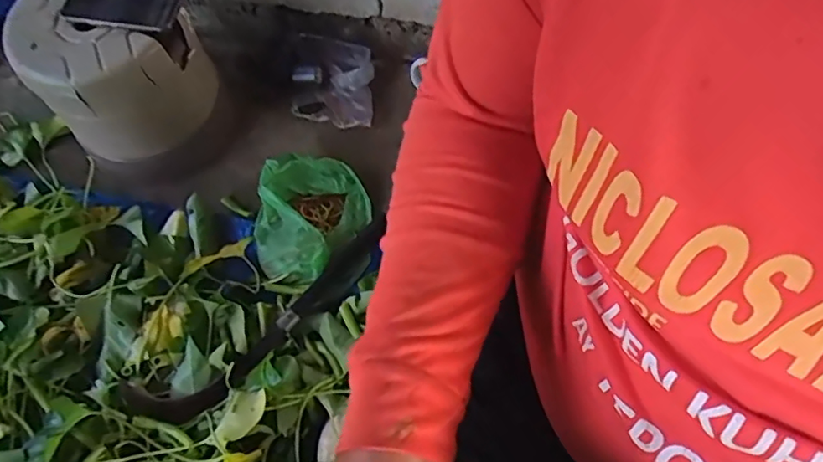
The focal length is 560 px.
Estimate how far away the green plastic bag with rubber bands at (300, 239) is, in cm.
84.0
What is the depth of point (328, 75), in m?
0.959
